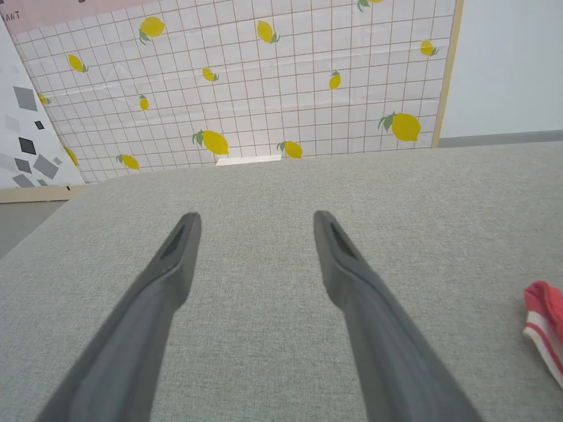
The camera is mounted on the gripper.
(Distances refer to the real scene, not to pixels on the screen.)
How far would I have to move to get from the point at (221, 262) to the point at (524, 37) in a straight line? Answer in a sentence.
I'd say 1.192 m.
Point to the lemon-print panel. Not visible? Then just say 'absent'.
(247, 81)
